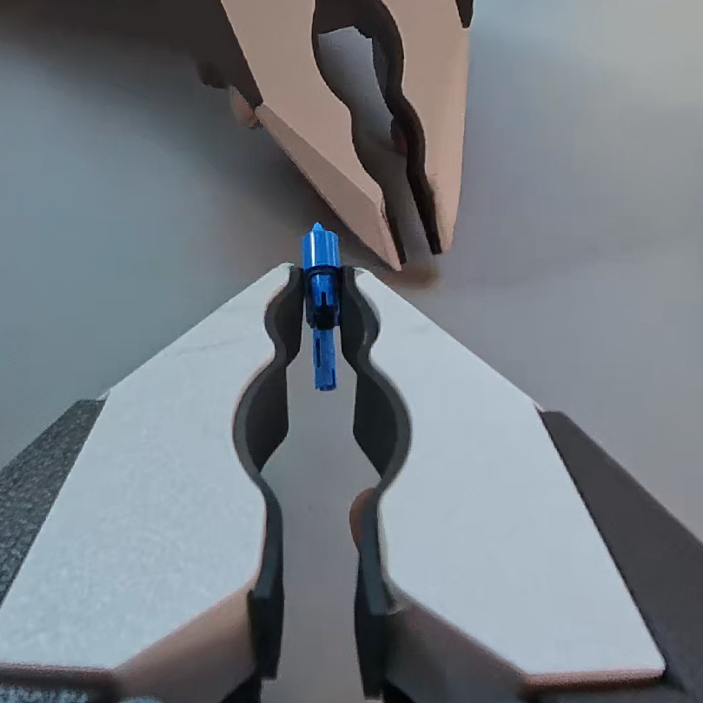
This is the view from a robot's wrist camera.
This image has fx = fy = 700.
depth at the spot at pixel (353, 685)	16.0 centimetres
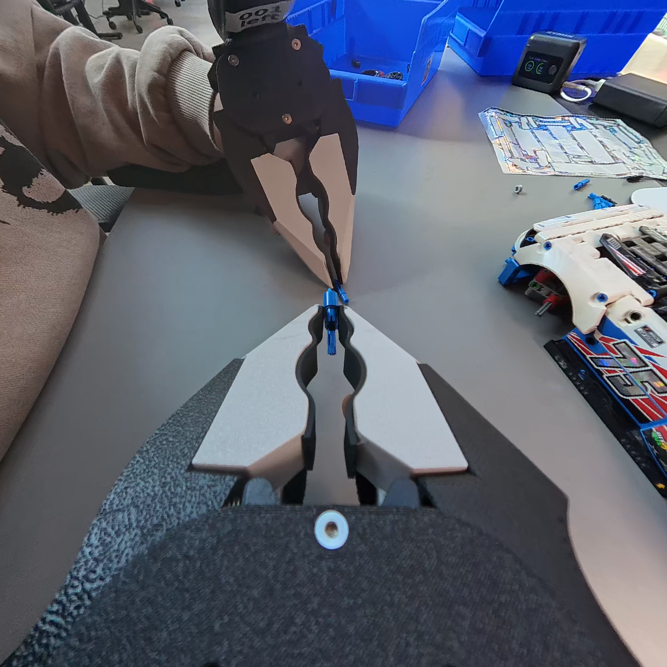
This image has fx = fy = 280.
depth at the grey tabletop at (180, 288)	22.6 centimetres
